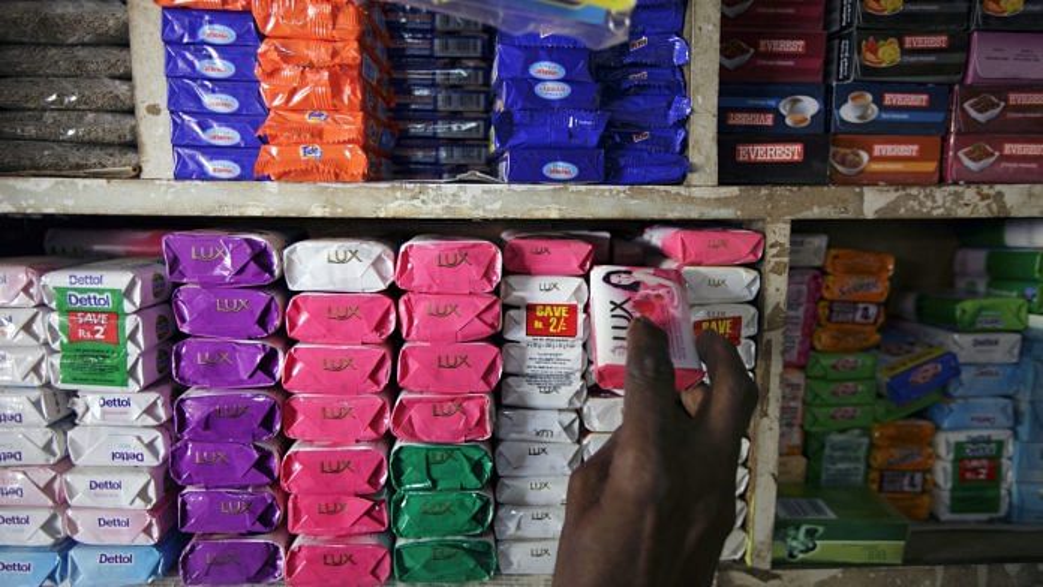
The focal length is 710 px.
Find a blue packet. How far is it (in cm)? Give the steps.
Position in the image: (547, 129)
Endpoints: (493, 131), (607, 123)
Span in pixels = sqrt((607 - 493)^2 + (131 - 123)^2) = 114 px
Real span: about 8.5 cm
Depth = focal length * real span / span in pixels = 710 * 8.5 / 114 = 52.9 cm
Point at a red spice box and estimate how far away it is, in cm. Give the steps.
Position in the image: (884, 160)
Endpoints: (829, 160), (940, 160)
Span in pixels = 940 - 829 = 111 px
Real span: about 9.0 cm
Depth = focal length * real span / span in pixels = 710 * 9.0 / 111 = 57.6 cm
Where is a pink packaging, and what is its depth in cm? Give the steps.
Position in the image: (636, 303)
Endpoints: (600, 265), (688, 387)
Span in pixels = sqrt((688 - 600)^2 + (387 - 265)^2) = 150 px
Real span: about 10.1 cm
Depth = focal length * real span / span in pixels = 710 * 10.1 / 150 = 47.8 cm
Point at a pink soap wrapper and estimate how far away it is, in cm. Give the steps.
Position in the image: (706, 244)
Endpoints: (642, 238), (763, 249)
Span in pixels = sqrt((763 - 642)^2 + (249 - 238)^2) = 121 px
Real span: about 9.0 cm
Depth = focal length * real span / span in pixels = 710 * 9.0 / 121 = 52.8 cm
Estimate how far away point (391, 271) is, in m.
0.513
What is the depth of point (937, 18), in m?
0.572
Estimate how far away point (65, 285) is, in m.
0.498
